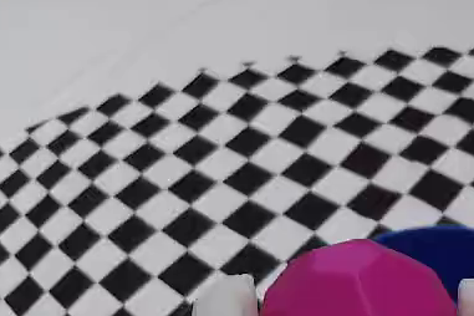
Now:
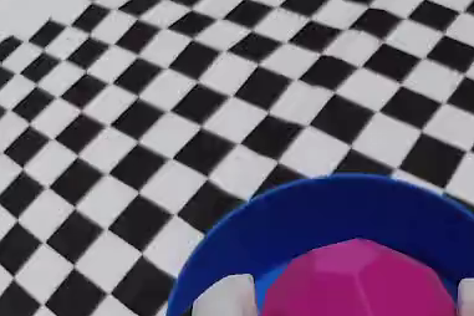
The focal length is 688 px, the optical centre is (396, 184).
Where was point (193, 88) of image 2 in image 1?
[301, 157]
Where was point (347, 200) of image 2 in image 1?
[444, 251]
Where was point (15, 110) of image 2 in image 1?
[126, 160]
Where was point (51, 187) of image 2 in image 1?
[164, 230]
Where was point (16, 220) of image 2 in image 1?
[127, 255]
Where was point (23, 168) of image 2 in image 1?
[134, 212]
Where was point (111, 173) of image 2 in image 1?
[224, 223]
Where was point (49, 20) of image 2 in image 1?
[157, 84]
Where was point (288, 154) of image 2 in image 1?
[387, 217]
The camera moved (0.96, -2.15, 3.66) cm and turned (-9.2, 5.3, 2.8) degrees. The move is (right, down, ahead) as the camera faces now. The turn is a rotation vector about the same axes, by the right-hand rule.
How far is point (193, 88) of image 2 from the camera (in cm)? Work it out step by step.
Same point in image 1: (301, 157)
Lens distortion: too large to triangulate
Estimated depth ≈ 28.5 cm
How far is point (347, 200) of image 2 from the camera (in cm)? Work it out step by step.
Same point in image 1: (444, 251)
Lens distortion: small
Corrected for the turn = (444, 251) rotated by (9.2, -5.3, -2.8) degrees = (381, 139)
Parallax in y = 139 - 200 = -61 px
Pixels from centre = 139 - 184 = -45 px
Depth = (focal length * move down - pixels from centre * move ahead) / parallax = (688 * (-2.15) - (-45) * 3.66) / (-61) = (-1479.2 - (-164.7)) / (-61) = -1314.5 / (-61) = 21.5 cm
